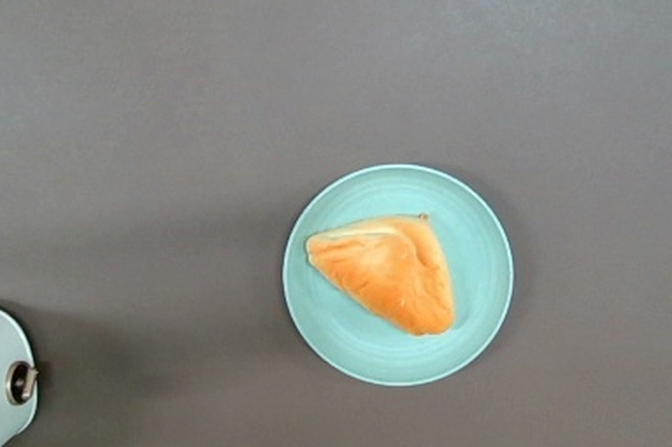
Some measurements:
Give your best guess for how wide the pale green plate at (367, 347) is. 20.0 centimeters
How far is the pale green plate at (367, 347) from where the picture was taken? 61.3 centimeters
